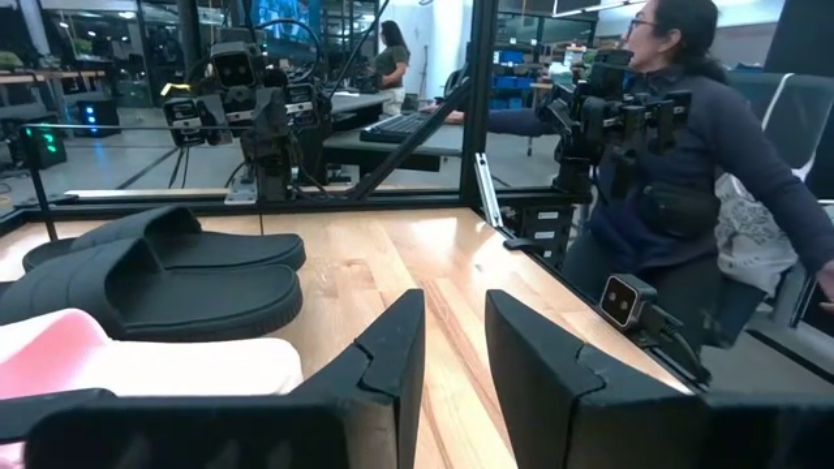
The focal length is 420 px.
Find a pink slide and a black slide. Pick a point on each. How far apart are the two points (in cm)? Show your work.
Pink slide: pixel (61, 356), depth ≈ 23.5 cm
Black slide: pixel (189, 248), depth ≈ 40.3 cm
Gap across the image ≈ 6.0 cm
Depth gap = 40.3 − 23.5 = 16.8 cm
Total distance = √(gap across the image² + depth gap²) = √(6.0² + 16.8²) = 17.8 cm
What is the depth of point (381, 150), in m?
1.058
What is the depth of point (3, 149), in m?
3.946
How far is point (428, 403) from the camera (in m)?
0.326
